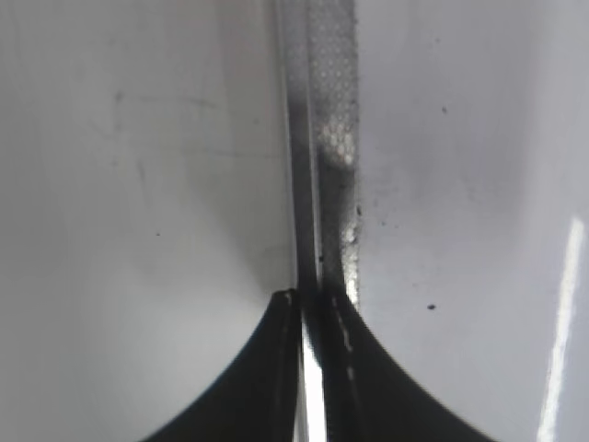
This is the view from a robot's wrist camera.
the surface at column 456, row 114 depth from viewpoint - 10 centimeters
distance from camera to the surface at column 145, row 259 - 12 centimeters
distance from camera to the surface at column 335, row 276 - 11 centimeters
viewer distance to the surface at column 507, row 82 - 10 centimeters
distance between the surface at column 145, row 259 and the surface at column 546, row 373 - 12 centimeters
